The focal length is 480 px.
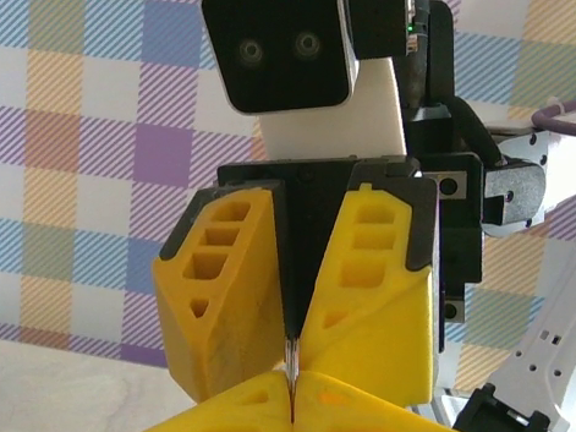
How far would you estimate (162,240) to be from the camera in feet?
2.426

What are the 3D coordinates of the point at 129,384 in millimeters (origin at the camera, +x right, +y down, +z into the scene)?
(-209, 222, 628)

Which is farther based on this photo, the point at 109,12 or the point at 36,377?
the point at 109,12

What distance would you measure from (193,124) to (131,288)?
0.276 m

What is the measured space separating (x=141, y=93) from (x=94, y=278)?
0.298 meters

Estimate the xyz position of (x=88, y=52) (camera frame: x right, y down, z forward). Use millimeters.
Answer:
(-293, -241, 704)

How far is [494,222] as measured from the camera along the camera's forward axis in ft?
0.822

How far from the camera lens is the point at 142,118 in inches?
28.08

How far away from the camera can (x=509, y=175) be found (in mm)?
245

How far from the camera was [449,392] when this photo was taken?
72.2 centimetres

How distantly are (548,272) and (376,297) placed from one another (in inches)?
27.36

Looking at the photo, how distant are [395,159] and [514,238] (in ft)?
2.003

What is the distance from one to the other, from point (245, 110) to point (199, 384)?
0.308 ft

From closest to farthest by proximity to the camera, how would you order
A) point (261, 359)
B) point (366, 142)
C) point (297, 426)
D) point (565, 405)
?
1. point (297, 426)
2. point (261, 359)
3. point (366, 142)
4. point (565, 405)

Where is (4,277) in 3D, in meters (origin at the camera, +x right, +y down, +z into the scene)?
(-0.461, 0.100, 0.774)

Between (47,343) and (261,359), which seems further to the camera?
(47,343)

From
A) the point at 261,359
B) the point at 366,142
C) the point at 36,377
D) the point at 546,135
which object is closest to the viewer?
the point at 261,359

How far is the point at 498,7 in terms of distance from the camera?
2.099 ft

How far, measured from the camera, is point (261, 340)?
0.130 metres

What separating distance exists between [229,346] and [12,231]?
77.8cm

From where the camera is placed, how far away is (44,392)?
58.5cm

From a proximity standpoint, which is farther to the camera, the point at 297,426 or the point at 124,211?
the point at 124,211

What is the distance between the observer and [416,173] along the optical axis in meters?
0.144
